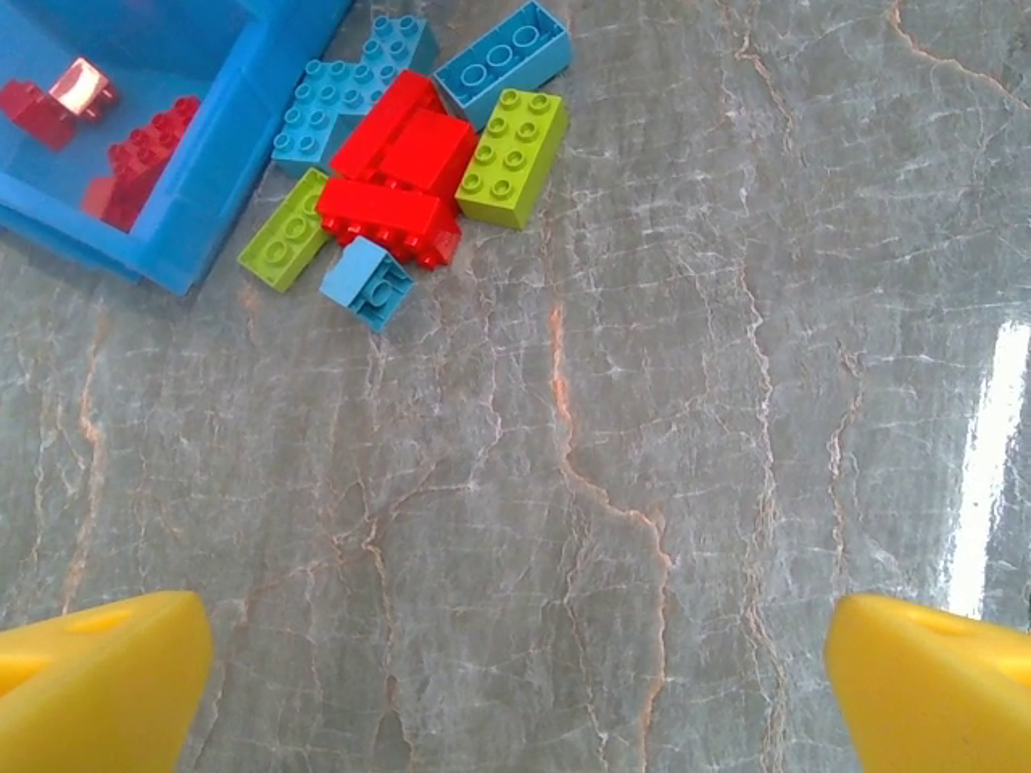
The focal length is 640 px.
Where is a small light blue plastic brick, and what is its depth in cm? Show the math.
Pixel: (366, 281)
Edges: (339, 261), (398, 303)
Size in the image = sqrt((398 - 339)^2 + (303 - 261)^2) = 72 px
Actual size ≈ 3.3 cm
Depth = focal length * actual size / size in the image = 640 * 3.3 / 72 = 29.3 cm
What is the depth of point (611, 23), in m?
0.330
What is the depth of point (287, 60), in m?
0.336
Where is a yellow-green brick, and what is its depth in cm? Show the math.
Pixel: (517, 148)
Edges: (486, 222), (539, 94)
Size in the image = sqrt((539 - 486)^2 + (222 - 94)^2) = 139 px
Actual size ≈ 6.6 cm
Depth = focal length * actual size / size in the image = 640 * 6.6 / 139 = 30.4 cm
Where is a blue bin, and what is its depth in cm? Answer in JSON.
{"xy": [237, 55], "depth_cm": 31.6}
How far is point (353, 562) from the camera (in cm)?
27.8
